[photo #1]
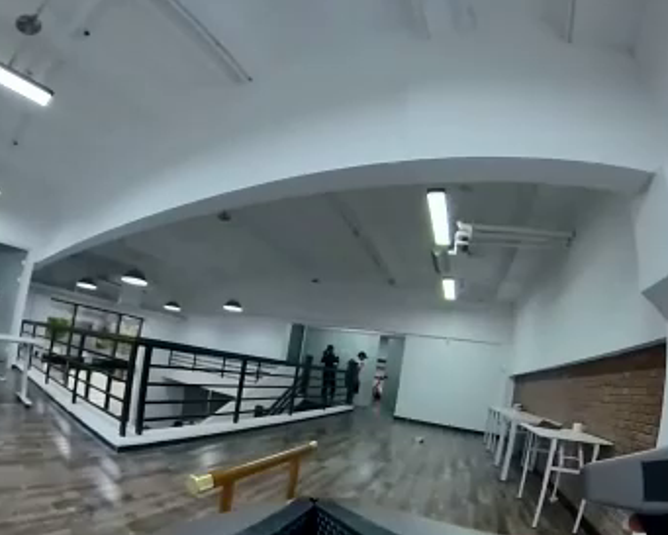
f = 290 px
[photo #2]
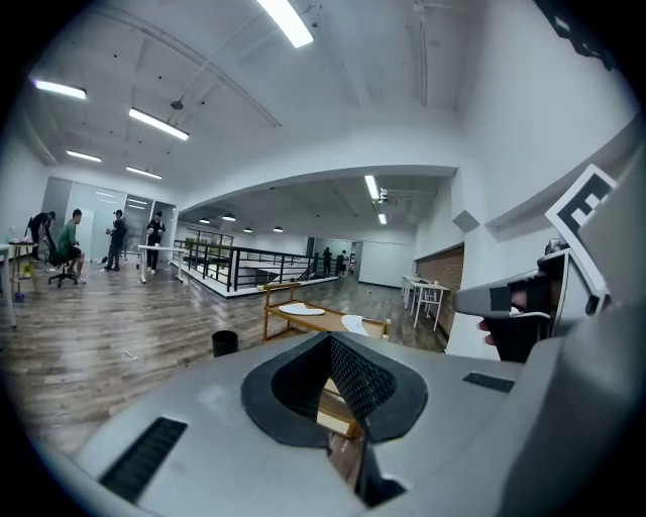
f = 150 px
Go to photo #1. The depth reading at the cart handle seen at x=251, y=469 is 0.43 m.
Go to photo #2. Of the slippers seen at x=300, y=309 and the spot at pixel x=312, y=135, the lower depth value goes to the slippers seen at x=300, y=309.
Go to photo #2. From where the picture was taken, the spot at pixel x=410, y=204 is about 4.50 m away.
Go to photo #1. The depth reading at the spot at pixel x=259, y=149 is 2.20 m.
